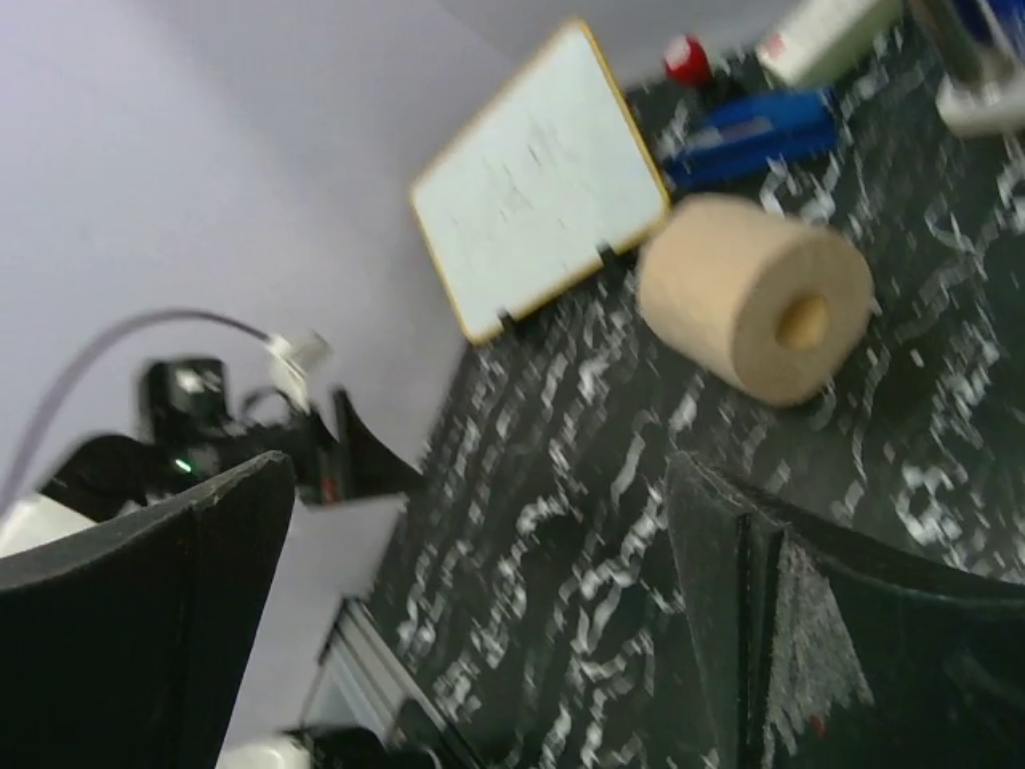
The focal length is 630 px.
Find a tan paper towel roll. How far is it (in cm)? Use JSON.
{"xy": [759, 295], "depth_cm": 36.6}
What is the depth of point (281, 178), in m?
0.708
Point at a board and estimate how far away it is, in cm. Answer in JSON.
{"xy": [550, 180], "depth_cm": 63.6}
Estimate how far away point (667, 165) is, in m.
0.587
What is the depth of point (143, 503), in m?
0.463
